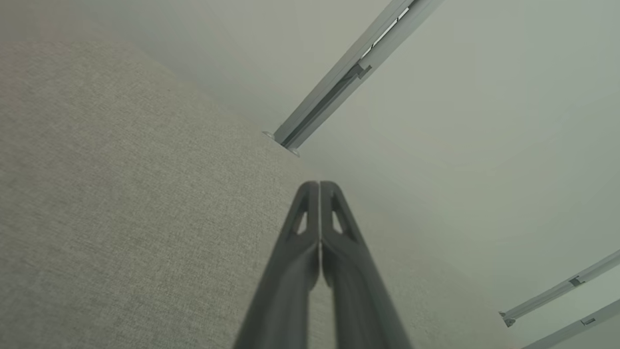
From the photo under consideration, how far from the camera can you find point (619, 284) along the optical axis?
97.0 centimetres

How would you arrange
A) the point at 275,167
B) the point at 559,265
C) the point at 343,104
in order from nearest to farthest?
the point at 275,167 → the point at 343,104 → the point at 559,265

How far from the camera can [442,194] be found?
0.865 m

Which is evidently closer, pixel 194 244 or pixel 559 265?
pixel 194 244

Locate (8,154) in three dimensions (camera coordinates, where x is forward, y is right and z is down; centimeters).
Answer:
(19.3, -17.9, -1.2)

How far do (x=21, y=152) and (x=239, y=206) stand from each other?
15.6 centimetres

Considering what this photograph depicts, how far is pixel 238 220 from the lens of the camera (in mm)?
285

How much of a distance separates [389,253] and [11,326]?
397 mm

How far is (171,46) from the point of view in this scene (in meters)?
0.663

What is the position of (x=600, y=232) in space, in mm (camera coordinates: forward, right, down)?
(921, 877, 177)

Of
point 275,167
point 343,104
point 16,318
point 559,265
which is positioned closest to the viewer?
point 16,318

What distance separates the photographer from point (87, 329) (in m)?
0.164

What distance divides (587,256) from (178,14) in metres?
1.317

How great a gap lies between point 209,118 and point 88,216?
0.209 metres

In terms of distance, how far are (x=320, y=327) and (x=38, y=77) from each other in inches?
11.54

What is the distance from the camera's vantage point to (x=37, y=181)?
194mm

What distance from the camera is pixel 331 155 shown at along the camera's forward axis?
81.3cm

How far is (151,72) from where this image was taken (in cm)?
36.9

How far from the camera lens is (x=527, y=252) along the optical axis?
973 millimetres

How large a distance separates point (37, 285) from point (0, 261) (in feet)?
0.066

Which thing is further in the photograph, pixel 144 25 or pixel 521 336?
pixel 521 336

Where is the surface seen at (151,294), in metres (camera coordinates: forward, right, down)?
(0.195, -0.094, 0.071)
